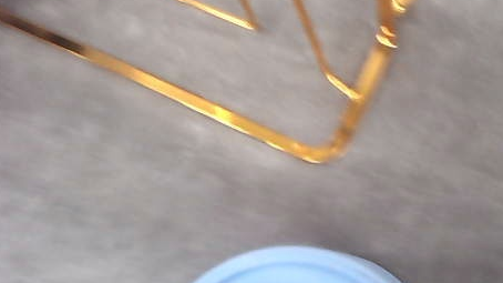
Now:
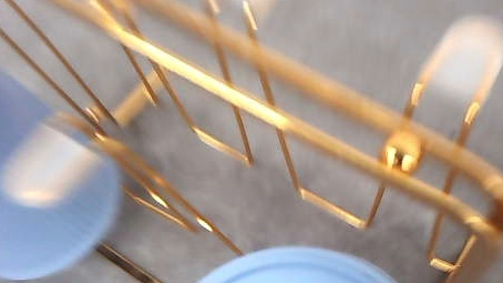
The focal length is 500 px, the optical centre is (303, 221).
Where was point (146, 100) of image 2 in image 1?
out of view
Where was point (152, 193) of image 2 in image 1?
out of view
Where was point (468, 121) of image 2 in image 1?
out of view
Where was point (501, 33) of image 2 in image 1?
out of view
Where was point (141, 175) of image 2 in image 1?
out of view
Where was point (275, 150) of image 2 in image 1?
out of view
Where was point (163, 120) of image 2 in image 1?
out of view
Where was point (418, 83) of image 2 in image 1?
out of view
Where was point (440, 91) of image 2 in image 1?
out of view
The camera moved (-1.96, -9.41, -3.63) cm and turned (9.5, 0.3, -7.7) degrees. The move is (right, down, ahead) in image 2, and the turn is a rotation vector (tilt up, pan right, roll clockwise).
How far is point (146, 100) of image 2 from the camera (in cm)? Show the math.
In image 1: out of view, so can't triangulate
Depth by eye ≈ 33.2 cm
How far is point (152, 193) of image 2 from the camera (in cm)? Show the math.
In image 1: out of view, so can't triangulate
Depth by eye ≈ 30.3 cm
